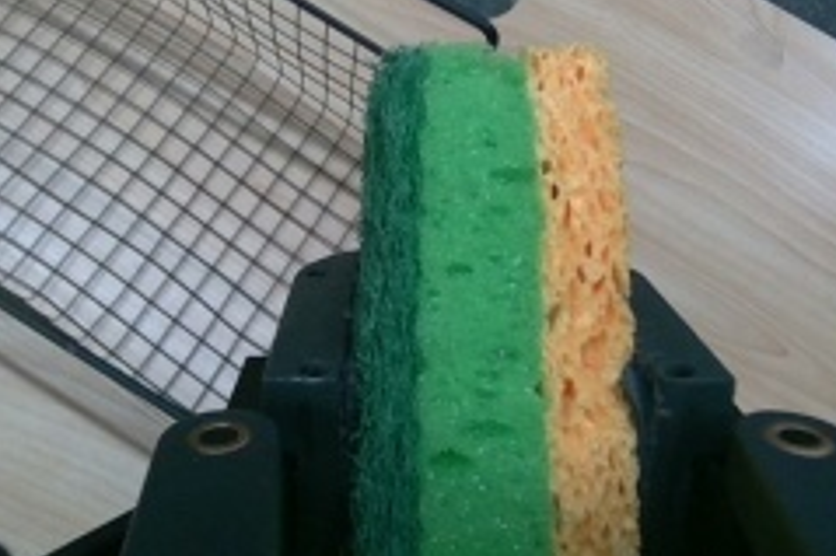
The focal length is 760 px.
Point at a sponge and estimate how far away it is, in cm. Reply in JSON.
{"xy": [494, 491], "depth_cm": 7.0}
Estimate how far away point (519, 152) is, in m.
0.080
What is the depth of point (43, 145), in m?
0.316
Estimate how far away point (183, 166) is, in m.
0.321
